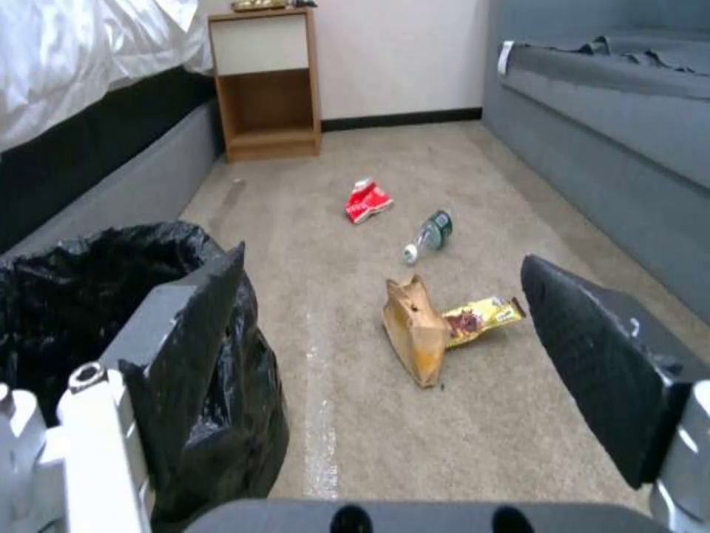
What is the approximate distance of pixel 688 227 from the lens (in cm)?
67.8

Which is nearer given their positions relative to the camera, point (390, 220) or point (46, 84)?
point (46, 84)

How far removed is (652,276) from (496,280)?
0.338 m

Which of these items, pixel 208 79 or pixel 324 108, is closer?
pixel 208 79

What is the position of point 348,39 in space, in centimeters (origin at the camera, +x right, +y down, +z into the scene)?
(-2.1, -80.8, 172.7)

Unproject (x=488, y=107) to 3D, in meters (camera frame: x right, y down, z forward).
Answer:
(0.649, -0.562, 1.721)

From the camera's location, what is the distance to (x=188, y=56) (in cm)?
124.1

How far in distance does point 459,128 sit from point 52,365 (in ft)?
5.674

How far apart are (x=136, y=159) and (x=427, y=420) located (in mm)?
938

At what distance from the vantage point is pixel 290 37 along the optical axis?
1421 millimetres

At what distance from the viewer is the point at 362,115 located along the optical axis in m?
1.862

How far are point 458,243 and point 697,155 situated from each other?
0.480 metres

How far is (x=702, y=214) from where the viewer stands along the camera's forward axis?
64.6 cm

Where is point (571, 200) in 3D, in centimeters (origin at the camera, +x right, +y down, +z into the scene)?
(65.8, -14.4, 107.8)

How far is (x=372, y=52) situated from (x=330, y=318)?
1.305 m

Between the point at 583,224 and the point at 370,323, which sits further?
the point at 583,224

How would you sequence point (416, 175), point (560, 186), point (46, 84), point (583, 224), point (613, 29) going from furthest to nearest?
point (613, 29) → point (416, 175) → point (560, 186) → point (583, 224) → point (46, 84)

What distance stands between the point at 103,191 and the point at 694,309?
1.278 meters

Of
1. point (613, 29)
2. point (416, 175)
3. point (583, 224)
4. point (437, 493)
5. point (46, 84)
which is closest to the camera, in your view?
point (437, 493)

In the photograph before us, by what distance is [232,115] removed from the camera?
1615 millimetres

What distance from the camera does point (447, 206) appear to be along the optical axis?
1137 millimetres

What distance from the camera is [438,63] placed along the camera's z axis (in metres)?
1.773

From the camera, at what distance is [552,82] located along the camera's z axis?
3.656 ft
